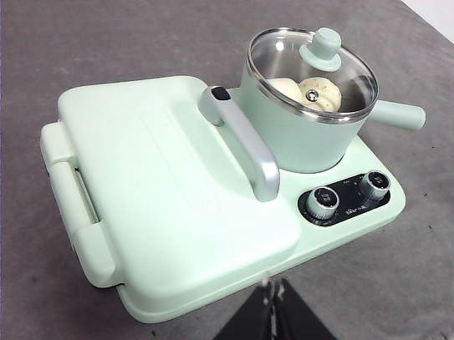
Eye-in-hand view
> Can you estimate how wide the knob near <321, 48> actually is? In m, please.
0.044
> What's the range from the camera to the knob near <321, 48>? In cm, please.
40.0
